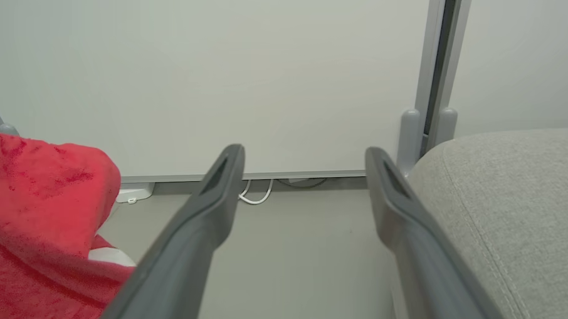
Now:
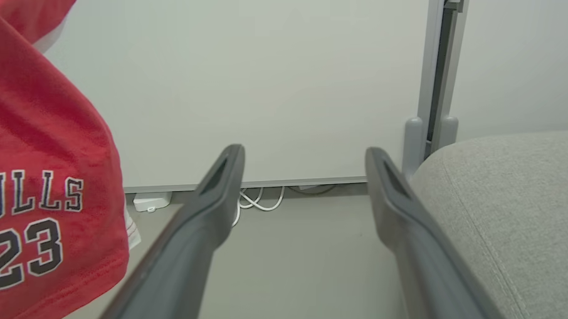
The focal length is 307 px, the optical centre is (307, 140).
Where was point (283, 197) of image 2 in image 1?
[272, 190]
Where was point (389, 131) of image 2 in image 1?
[384, 124]
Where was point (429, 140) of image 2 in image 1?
[426, 134]
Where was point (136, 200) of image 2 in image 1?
[117, 191]
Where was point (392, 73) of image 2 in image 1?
[389, 61]
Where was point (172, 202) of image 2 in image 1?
[154, 193]
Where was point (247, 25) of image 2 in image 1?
[233, 4]
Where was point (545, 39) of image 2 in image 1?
[553, 28]
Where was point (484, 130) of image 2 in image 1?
[484, 124]
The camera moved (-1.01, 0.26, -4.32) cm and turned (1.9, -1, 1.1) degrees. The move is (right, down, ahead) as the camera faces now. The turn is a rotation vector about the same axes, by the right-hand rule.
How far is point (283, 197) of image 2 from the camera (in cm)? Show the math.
In image 1: (272, 190)
Lens distortion: small
Corrected for the turn = (272, 190) rotated by (-1.9, 1, -1.1) degrees = (278, 201)
Disparity in x = 278 - 283 = -5 px, too small to triangulate
Depth ≈ 86.3 cm
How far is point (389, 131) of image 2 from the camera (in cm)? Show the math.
In image 1: (384, 124)
Lens distortion: small
Corrected for the turn = (384, 124) rotated by (-1.9, 1, -1.1) degrees = (389, 133)
Disparity in y = 133 - 131 = 2 px, too small to triangulate
Depth ≈ 72.2 cm
